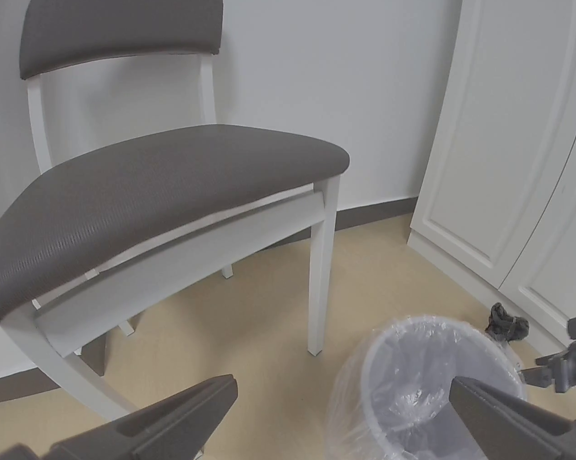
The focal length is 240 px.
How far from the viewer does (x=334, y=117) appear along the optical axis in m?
0.727

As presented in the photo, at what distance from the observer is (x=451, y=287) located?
0.651 m

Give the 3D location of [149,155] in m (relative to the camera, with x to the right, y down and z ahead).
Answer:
(-0.157, -0.086, 0.253)

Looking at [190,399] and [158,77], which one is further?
[158,77]

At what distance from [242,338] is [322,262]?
1.079ft

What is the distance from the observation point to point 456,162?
596 millimetres

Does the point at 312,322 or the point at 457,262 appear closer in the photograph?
the point at 312,322

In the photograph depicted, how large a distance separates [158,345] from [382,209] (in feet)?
3.249

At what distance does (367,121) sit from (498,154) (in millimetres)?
449

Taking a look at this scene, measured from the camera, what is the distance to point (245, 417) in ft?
1.225

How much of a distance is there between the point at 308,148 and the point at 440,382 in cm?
42.0

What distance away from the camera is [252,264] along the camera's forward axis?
0.789 metres

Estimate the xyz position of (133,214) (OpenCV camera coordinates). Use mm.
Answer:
(-98, -12, 141)

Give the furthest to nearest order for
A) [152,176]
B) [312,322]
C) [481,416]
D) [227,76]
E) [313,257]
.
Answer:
[227,76] → [312,322] → [313,257] → [152,176] → [481,416]

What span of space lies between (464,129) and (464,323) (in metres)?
0.582

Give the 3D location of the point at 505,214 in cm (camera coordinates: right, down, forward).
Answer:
(58.0, -6.5, 47.2)

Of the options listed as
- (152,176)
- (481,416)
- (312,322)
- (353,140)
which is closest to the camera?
(481,416)

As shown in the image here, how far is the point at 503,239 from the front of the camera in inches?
19.00

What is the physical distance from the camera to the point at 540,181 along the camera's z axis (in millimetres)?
365

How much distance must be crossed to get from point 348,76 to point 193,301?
0.816 meters

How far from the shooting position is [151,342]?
1.747ft

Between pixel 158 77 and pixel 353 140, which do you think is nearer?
pixel 158 77

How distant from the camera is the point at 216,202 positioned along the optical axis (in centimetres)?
17.4
